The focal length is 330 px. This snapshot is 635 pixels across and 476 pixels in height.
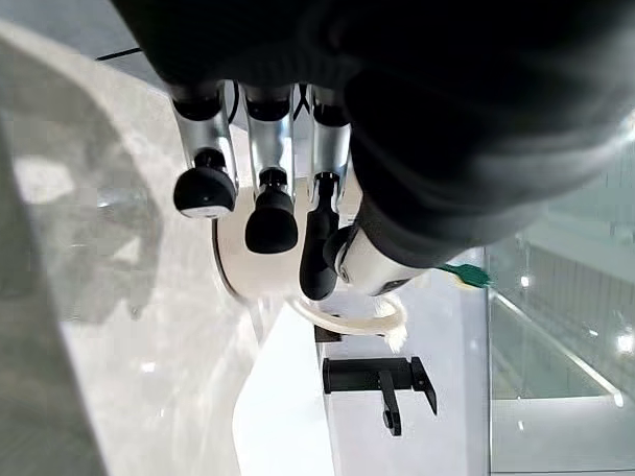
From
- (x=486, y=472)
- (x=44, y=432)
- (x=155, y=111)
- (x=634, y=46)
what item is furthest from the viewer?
(x=486, y=472)

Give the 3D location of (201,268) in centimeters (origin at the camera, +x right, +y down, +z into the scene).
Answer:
(-6.8, 1.8, 18.7)

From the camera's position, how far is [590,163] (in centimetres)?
5.5

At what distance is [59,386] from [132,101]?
108 millimetres

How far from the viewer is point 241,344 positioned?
241mm

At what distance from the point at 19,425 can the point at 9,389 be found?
0.01m

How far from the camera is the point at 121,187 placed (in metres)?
0.13

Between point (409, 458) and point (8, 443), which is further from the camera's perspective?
point (409, 458)

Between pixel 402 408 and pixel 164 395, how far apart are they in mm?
646

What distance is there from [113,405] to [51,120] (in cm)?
9.7

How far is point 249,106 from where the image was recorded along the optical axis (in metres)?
0.12

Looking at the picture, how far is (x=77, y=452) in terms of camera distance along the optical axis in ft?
0.32

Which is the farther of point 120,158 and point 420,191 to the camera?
point 120,158

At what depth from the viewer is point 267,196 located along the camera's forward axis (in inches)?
5.46

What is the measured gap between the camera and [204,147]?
0.12 metres

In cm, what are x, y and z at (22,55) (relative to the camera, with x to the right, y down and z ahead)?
(-8.2, -5.0, 9.2)

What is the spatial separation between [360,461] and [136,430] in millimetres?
728

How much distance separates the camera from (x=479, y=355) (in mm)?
636

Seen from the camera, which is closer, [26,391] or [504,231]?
[504,231]

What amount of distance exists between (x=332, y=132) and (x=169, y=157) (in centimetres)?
8.5

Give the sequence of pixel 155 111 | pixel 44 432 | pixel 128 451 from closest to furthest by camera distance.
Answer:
pixel 44 432 → pixel 128 451 → pixel 155 111

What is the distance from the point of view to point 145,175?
0.468 ft

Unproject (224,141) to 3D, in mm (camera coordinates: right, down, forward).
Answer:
(-35, -36, 124)
